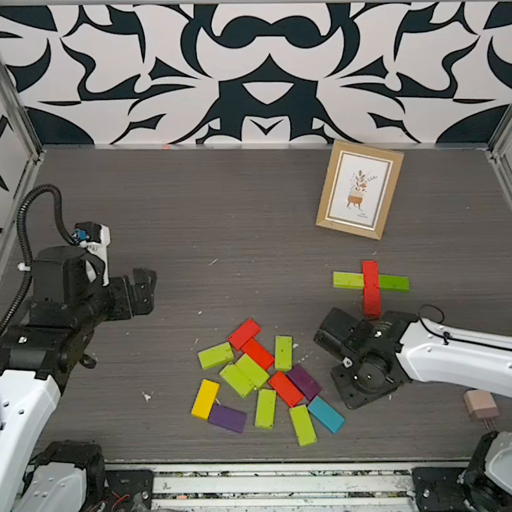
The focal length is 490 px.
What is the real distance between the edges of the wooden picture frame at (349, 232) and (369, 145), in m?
0.193
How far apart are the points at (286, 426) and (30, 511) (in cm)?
41.1
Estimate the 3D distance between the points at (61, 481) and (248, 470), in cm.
30.1
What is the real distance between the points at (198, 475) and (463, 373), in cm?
46.8
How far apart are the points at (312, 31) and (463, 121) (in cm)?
47.1
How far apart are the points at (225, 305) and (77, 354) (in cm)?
41.6
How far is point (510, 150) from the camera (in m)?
1.255
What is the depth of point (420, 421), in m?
0.831
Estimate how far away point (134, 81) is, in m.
1.125
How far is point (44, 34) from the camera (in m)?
1.026
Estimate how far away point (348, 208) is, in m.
1.052
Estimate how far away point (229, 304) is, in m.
0.965
